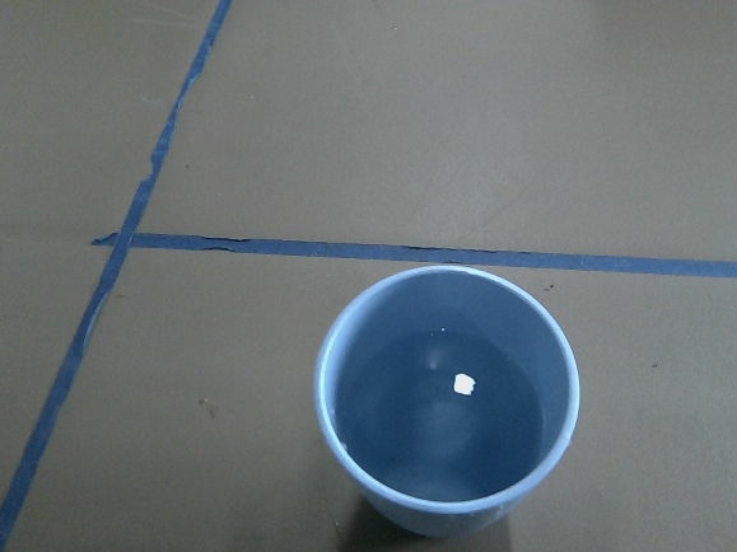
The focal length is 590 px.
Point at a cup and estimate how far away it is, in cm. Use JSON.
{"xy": [476, 349], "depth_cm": 22.3}
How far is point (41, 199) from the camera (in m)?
0.356
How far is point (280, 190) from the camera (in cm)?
35.4
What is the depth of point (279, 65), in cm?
41.4
